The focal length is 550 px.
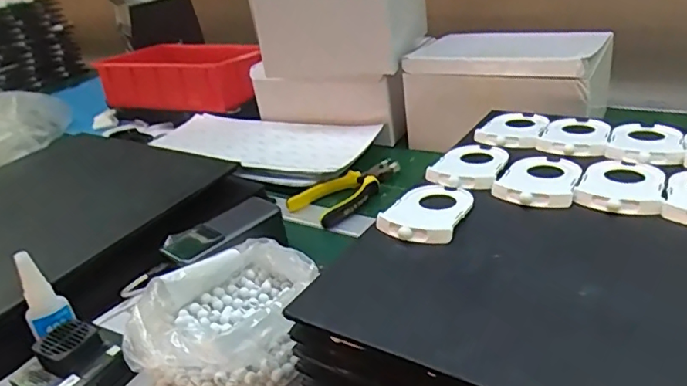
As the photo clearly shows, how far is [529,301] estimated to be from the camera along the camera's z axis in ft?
1.050

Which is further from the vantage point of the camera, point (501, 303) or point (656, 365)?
point (501, 303)

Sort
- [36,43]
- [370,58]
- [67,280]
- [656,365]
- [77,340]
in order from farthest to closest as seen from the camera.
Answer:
[36,43], [370,58], [67,280], [77,340], [656,365]

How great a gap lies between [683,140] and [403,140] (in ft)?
1.345

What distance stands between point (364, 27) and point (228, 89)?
33.2 centimetres

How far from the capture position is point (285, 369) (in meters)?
0.417

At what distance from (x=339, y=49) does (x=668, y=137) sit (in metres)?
0.429

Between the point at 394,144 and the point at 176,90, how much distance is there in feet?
1.454

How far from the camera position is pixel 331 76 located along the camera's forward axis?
0.797 meters

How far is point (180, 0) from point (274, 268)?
0.963 metres

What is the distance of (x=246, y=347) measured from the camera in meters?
0.402

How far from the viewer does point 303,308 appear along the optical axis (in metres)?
0.345

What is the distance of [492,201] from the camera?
1.393 ft

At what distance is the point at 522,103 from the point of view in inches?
26.86

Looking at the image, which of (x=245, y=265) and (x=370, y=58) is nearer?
(x=245, y=265)

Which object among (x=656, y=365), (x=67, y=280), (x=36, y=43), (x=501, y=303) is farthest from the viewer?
(x=36, y=43)

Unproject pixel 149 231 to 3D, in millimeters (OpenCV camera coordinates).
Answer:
(-207, 41, 586)

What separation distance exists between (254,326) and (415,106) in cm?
46.3

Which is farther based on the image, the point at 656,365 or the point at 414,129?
the point at 414,129

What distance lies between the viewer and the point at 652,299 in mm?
305

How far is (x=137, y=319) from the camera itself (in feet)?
1.366

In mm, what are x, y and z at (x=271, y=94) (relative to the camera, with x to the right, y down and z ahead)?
(-115, -157, 876)

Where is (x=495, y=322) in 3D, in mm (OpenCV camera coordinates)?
(86, 73, 309)
